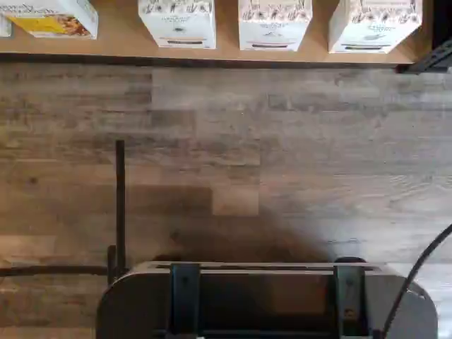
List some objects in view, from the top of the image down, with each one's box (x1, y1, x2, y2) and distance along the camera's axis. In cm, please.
white box: [329, 0, 422, 53]; 71.8 cm
white box: [138, 0, 216, 49]; 75.5 cm
white box: [0, 0, 98, 39]; 80.0 cm
white box: [239, 0, 313, 51]; 72.6 cm

